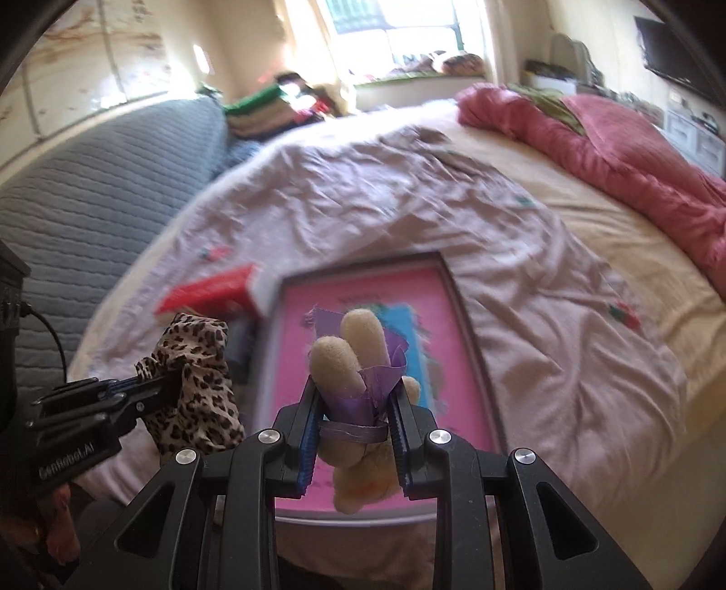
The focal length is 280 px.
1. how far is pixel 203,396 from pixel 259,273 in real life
About 24 cm
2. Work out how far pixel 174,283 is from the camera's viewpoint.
About 53 cm
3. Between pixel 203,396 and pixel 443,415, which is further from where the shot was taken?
Pixel 443,415
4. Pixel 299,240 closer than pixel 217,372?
No
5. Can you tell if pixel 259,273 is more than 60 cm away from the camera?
No
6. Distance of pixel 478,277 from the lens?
About 34 cm
